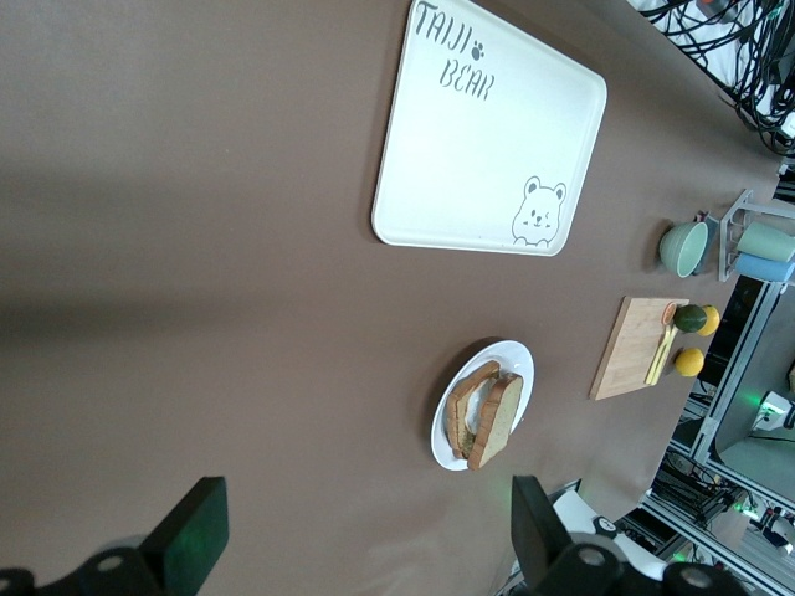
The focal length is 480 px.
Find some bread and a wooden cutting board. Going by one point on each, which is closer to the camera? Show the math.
Bread: at (498, 410), depth ≈ 69.7 cm
Wooden cutting board: at (636, 335), depth ≈ 107.3 cm
Comparison: 69.7 < 107.3
Closer: bread
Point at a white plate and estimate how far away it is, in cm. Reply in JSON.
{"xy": [514, 359], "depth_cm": 76.1}
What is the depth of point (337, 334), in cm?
55.4
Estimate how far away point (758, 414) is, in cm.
245.2
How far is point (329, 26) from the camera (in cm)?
42.8
